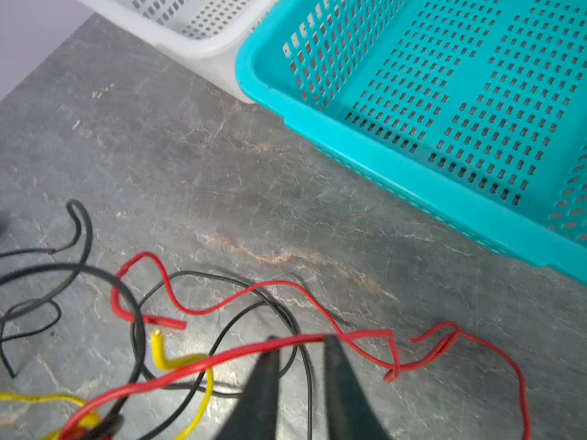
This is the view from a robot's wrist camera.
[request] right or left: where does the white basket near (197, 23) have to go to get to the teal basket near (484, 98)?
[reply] Right
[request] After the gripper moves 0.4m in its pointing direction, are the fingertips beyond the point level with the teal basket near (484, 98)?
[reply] Yes
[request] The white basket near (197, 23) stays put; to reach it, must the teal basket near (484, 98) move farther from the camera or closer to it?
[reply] Farther
